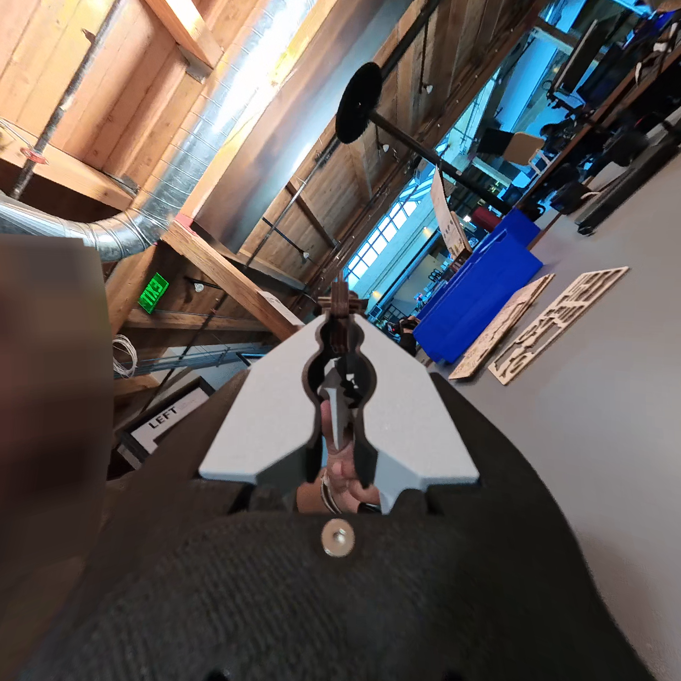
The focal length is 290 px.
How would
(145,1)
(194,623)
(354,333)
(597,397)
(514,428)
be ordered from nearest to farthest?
(194,623) < (354,333) < (597,397) < (514,428) < (145,1)

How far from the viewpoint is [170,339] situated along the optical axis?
4235mm

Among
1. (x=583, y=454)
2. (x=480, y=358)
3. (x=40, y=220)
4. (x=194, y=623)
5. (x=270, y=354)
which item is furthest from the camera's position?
(x=40, y=220)

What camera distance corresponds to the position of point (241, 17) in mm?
2189

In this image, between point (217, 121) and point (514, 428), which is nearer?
point (514, 428)

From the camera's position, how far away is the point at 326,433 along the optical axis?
0.854 feet

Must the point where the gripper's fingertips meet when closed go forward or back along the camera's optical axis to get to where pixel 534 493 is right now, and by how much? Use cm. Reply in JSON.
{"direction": "back", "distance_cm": 9.2}

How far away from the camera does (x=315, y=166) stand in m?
3.807

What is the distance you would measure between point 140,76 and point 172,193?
0.963 metres

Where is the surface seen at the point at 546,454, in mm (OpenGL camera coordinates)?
(146, -81, -202)

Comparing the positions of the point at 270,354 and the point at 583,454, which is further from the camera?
the point at 583,454

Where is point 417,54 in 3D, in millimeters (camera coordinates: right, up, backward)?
(1169, 4329, -4329)

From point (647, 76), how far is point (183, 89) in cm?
303.6

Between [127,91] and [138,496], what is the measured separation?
10.333 feet

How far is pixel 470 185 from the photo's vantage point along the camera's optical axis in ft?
5.236

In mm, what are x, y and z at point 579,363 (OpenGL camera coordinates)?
(205, -20, -246)

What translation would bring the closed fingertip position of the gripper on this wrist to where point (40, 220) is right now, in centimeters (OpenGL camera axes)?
(-156.0, 60.9, -133.5)

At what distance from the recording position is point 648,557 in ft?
0.381

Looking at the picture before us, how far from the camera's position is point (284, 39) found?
189.1cm

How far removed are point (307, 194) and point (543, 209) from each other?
3.278m

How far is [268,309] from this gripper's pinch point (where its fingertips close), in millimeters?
2144

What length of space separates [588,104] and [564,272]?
125.82 inches

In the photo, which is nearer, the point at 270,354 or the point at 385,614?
the point at 385,614

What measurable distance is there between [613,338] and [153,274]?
3212 millimetres

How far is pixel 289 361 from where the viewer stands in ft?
0.322

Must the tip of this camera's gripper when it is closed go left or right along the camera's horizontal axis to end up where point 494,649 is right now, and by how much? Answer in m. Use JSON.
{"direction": "right", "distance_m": 0.021}

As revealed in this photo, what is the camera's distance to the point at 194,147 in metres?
1.930
